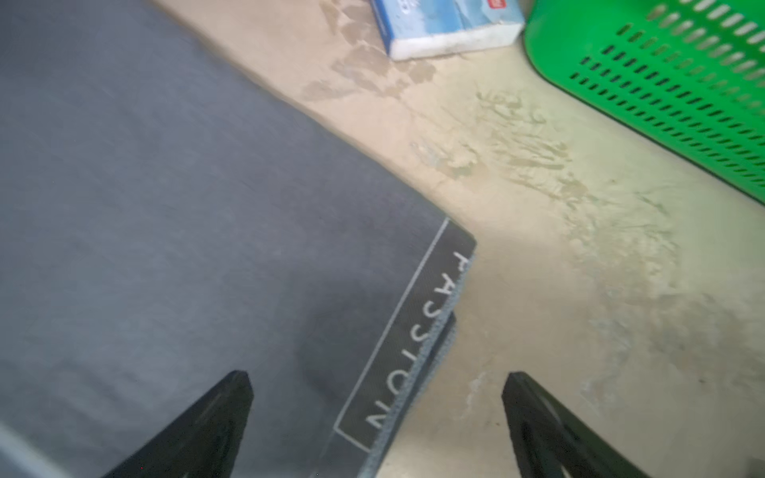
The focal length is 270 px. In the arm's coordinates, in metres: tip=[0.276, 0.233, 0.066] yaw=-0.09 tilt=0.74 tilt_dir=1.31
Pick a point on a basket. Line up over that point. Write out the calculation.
Basket: pixel (665, 63)
Going straight down, the gripper lands at: (364, 363)
Offset right in the image ≈ 0.162 m
Offset up in the image ≈ 0.153 m
Image right, in the arm's axes = (cos(yaw), sin(yaw)) = (cos(-0.09), sin(-0.09)) = (0.996, -0.090)
Image up, in the arm's axes = (-sin(yaw), cos(yaw)) = (0.090, 0.996)
Move = offset right × image right + offset up × image up = 0.162 × (0.996, -0.090) + 0.153 × (0.090, 0.996) = (0.175, 0.138) m
New position = tip + move = (0.276, 0.233) + (0.175, 0.138) = (0.451, 0.371) m
Length of the move = √(0.175² + 0.138²) = 0.223 m
Already lined up (within 0.02 m)? 0.223 ≥ 0.02, so no
